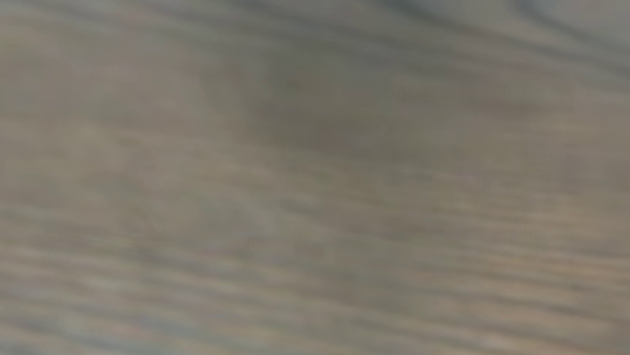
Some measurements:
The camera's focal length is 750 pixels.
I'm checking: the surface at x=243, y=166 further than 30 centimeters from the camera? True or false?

True

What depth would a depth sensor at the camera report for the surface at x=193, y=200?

The surface at x=193, y=200 sits about 40.5 centimeters away.

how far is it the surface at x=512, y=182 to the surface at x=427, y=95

About 6.9 centimeters, straight-line.

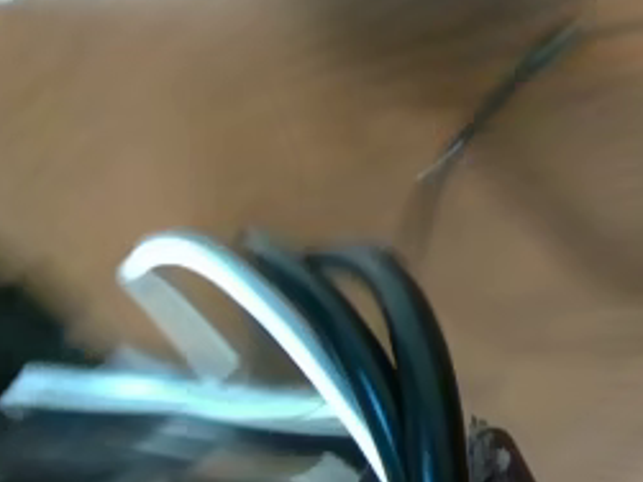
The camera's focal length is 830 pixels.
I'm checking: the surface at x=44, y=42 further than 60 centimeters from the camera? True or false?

True

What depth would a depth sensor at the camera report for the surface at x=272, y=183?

The surface at x=272, y=183 sits about 51.2 centimeters away.

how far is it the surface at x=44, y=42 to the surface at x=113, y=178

About 29.4 centimeters, straight-line.

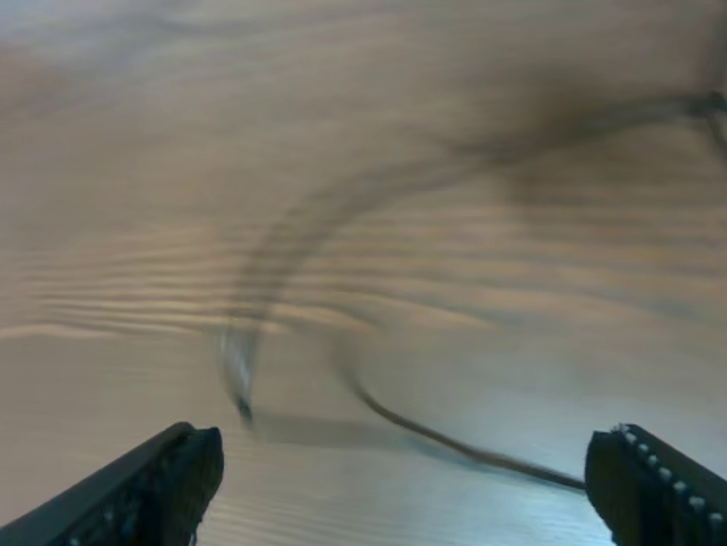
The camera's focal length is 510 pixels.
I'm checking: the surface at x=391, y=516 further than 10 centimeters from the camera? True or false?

True

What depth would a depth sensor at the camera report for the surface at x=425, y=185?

The surface at x=425, y=185 sits about 31.6 centimeters away.

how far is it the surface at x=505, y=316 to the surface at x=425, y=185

About 9.5 centimeters, straight-line.

